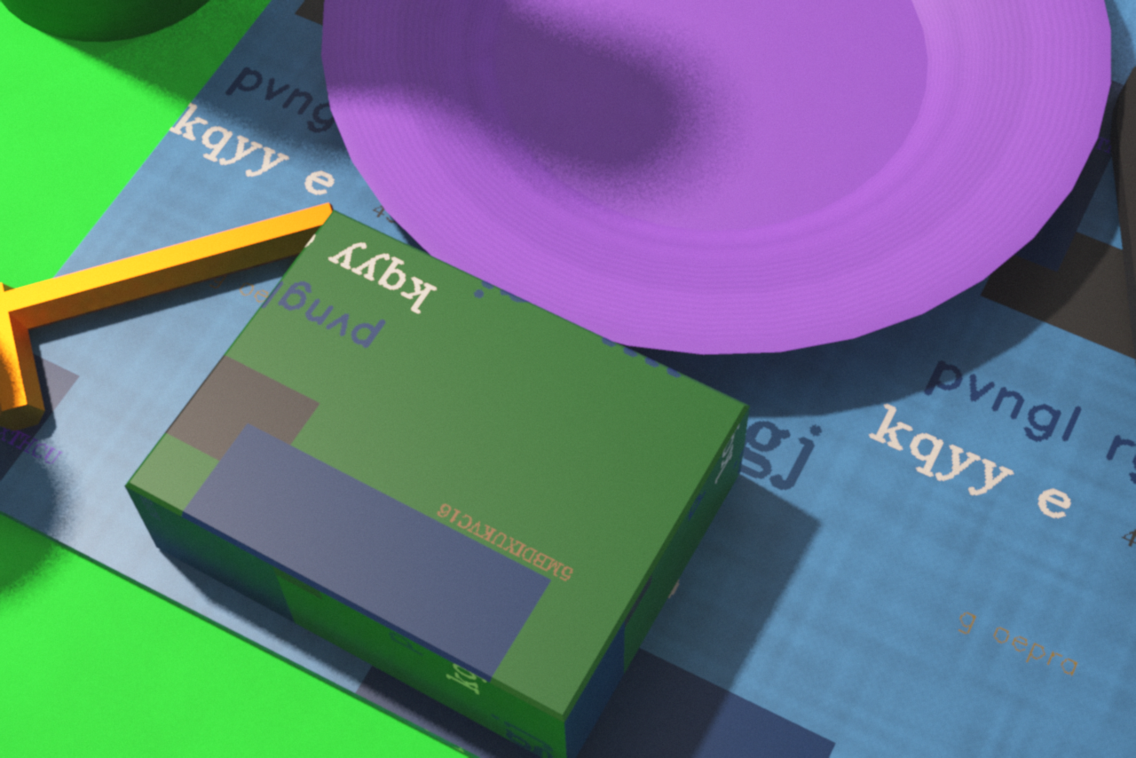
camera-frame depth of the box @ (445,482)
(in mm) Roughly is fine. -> 318
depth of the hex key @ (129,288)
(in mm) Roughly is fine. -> 365
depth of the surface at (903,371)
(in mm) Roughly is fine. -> 359
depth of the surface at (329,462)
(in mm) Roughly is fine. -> 320
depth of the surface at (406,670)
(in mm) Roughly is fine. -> 321
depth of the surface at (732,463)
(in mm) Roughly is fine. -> 335
